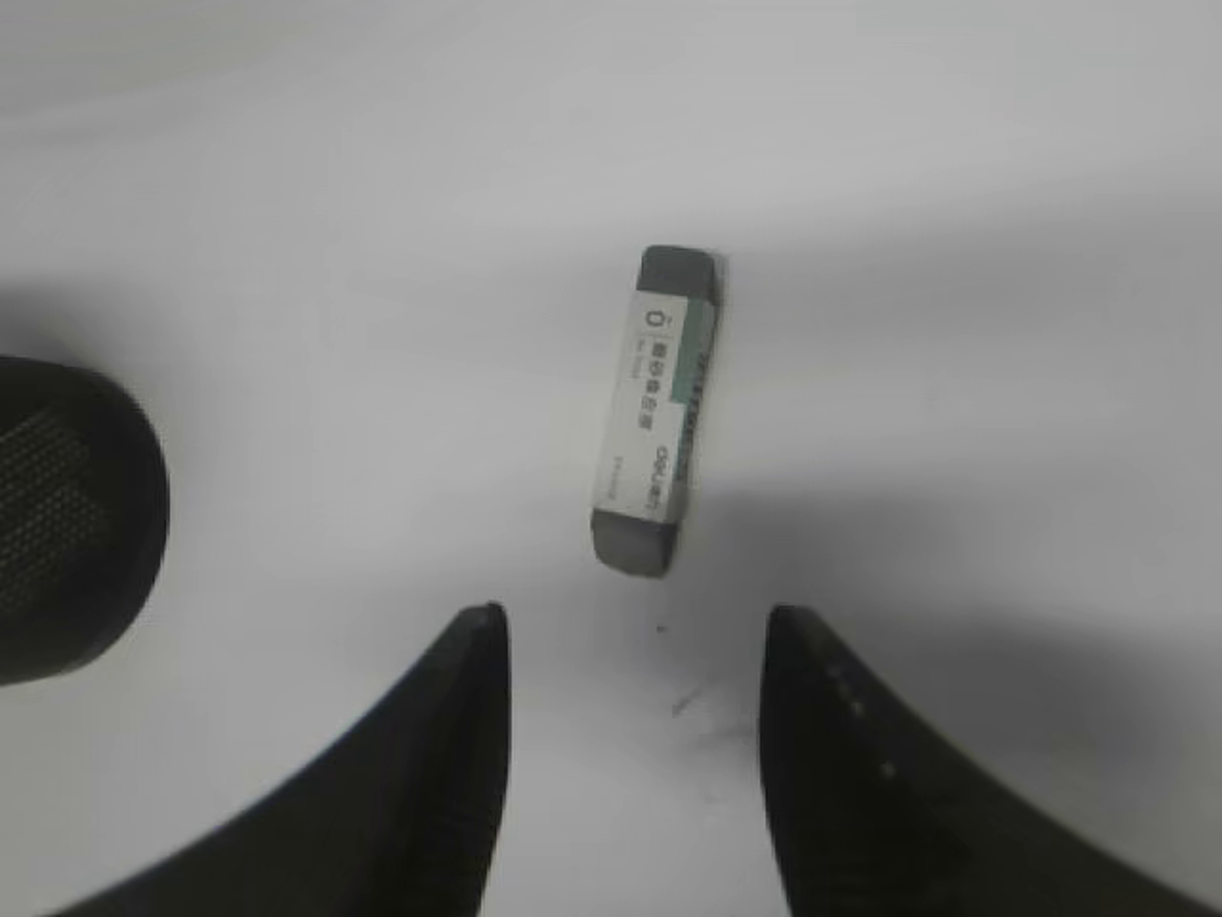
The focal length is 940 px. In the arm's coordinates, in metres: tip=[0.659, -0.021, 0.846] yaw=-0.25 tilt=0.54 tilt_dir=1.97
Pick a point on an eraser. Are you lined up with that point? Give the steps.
Eraser: pixel (642, 488)
Where the gripper would land: (744, 626)
Error right in the image ≈ -0.018 m
Error up in the image ≈ 0.027 m
Image right, in the arm's axes = (cos(yaw), sin(yaw)) = (cos(-0.25), sin(-0.25)) = (0.969, -0.247)
Image up, in the arm's axes = (-sin(yaw), cos(yaw)) = (0.247, 0.969)
Move = error right * image right + error up * image up = -0.018 * (0.969, -0.247) + 0.027 * (0.247, 0.969) = (-0.011, 0.031) m
New position = tip + move = (0.659, -0.021) + (-0.011, 0.031) = (0.648, 0.010) m
Length of the move = sqrt((-0.011)^2 + 0.031^2) = 0.033 m
Lined up (within 0.02 m)? 0.033 >= 0.02, so no
